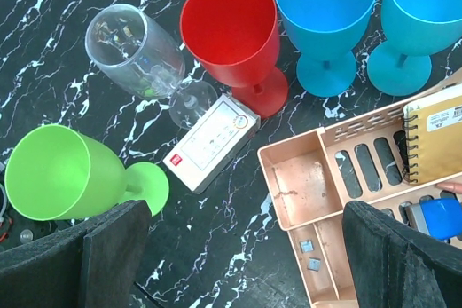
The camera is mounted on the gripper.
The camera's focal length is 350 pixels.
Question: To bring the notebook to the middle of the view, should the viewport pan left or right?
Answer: right

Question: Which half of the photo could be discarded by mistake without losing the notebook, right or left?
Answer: left

